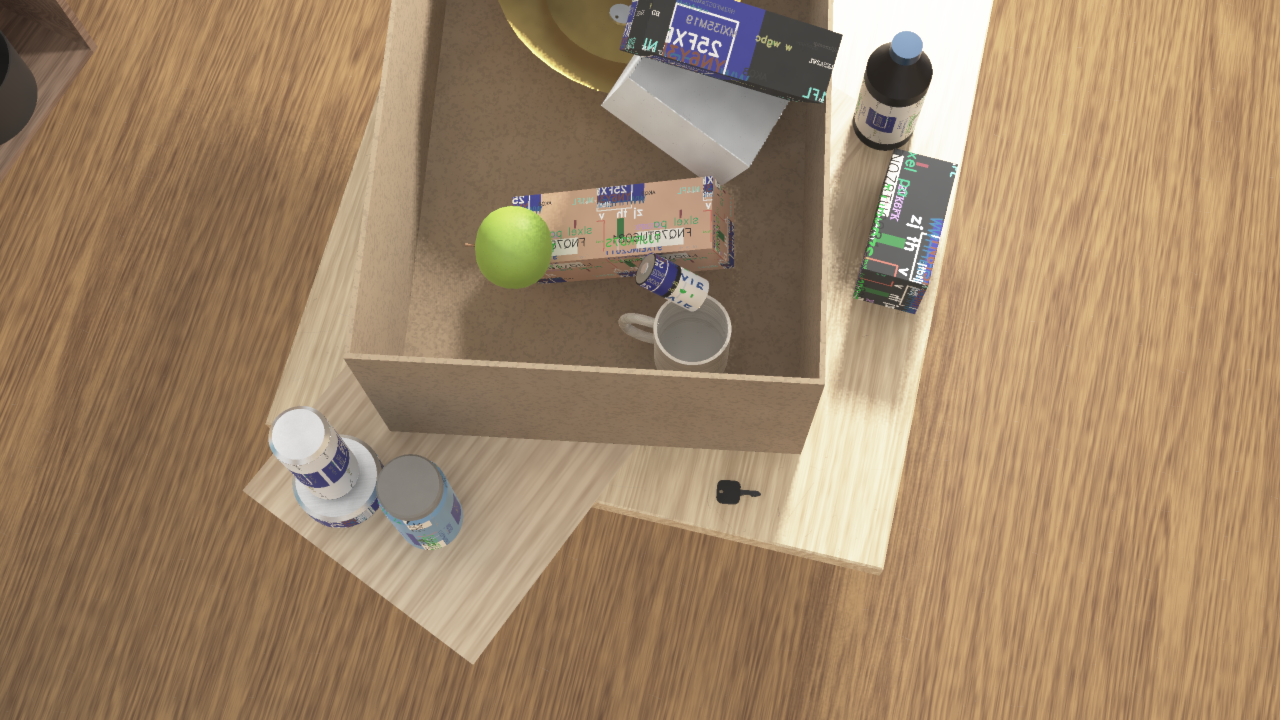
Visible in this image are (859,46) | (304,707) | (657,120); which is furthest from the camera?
(304,707)

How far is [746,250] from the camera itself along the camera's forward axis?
1473 mm

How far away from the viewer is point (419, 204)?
4.862 feet

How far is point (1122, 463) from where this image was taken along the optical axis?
7.446 feet

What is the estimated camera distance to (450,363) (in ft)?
3.967

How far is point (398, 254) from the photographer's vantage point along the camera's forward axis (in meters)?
1.391

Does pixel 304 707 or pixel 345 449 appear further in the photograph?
pixel 304 707

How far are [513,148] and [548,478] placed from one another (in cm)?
35.5

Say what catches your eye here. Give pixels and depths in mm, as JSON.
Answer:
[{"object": "key", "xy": [732, 492], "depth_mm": 1392}, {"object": "can", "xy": [313, 452], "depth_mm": 1239}]

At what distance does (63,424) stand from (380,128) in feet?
4.191

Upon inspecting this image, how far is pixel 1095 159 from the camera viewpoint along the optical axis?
2438 mm

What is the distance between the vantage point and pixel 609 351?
1.440 meters

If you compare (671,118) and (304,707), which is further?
(304,707)

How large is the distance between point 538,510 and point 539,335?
17.7 centimetres

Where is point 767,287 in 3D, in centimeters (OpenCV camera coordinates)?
(12.8, -7.3, 146.0)

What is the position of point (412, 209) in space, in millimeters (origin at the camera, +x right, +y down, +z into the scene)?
(-226, -150, 1447)

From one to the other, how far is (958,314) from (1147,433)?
0.346m

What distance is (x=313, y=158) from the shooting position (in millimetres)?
2460
